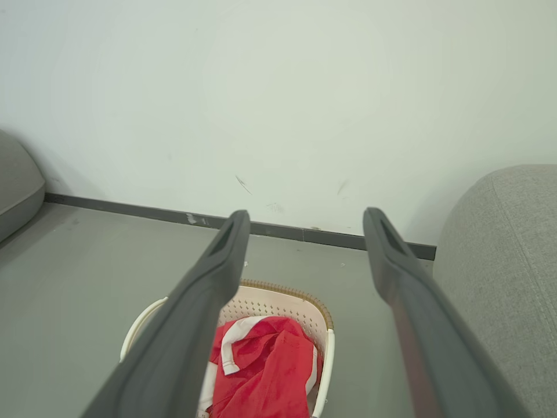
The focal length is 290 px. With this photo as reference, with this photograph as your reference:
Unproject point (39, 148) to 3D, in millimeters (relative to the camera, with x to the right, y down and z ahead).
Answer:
(-711, -177, 874)

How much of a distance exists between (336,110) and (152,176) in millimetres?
521

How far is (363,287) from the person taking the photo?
0.678 m

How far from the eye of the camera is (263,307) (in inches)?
19.65

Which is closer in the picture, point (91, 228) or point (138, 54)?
point (138, 54)

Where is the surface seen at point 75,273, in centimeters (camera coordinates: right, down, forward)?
(-51.6, 16.4, 72.6)

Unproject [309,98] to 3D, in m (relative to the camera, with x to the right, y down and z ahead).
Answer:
(0.057, -0.204, 0.546)

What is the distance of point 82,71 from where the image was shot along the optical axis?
67.1 centimetres

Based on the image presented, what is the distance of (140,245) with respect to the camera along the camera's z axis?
0.823m

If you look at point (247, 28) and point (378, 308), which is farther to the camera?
point (378, 308)

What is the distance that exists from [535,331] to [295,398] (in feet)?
1.000

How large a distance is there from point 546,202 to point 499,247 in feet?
0.250

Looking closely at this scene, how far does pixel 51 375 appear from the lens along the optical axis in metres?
0.503

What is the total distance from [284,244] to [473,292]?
1.714 feet

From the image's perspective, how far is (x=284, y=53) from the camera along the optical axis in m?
0.514

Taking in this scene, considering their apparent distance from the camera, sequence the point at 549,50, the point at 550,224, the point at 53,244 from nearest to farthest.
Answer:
the point at 550,224 → the point at 549,50 → the point at 53,244

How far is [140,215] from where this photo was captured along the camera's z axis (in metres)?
0.919

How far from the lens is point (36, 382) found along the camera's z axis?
0.493 m

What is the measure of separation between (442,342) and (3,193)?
104.3 cm

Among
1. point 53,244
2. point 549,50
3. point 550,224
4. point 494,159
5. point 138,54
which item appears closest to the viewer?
point 550,224

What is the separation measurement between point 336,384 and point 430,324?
52.5cm

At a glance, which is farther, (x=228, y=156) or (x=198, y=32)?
(x=228, y=156)

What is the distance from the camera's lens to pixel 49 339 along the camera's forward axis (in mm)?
571
